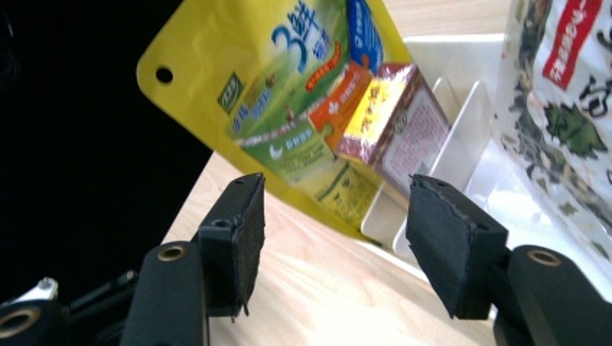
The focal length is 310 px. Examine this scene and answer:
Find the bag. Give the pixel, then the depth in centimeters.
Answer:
(563,108), 13.6 centimeters

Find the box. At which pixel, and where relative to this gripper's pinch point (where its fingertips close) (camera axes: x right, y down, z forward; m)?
(393, 123), offset (0.038, -0.033, 0.056)

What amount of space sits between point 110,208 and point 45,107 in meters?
0.32

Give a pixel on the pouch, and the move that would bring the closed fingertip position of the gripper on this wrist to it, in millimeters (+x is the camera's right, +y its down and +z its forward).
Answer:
[289,92], offset (-17, -47, 45)

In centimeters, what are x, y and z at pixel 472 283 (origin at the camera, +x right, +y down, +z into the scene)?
(3.9, 2.6, 7.3)

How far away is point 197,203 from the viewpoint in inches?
18.38

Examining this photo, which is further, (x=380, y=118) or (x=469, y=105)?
(x=469, y=105)

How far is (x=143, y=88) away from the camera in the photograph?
0.348ft

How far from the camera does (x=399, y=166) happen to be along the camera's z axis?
18.3 centimetres

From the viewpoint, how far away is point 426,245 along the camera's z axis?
9.0cm

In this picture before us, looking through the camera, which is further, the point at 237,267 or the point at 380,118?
the point at 380,118

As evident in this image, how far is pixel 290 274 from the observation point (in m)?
0.31

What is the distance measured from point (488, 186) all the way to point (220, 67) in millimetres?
207

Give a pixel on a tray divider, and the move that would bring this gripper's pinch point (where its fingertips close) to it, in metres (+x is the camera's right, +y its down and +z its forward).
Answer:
(462, 142), offset (0.100, -0.028, 0.106)

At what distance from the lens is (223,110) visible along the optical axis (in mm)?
129

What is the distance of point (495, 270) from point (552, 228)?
17.3 cm

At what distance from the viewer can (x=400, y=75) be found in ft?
0.56

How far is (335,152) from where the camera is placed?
7.05 inches

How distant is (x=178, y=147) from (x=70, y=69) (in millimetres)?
348

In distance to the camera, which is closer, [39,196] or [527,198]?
[527,198]

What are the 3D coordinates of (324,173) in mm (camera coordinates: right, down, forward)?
(10, 0, 178)
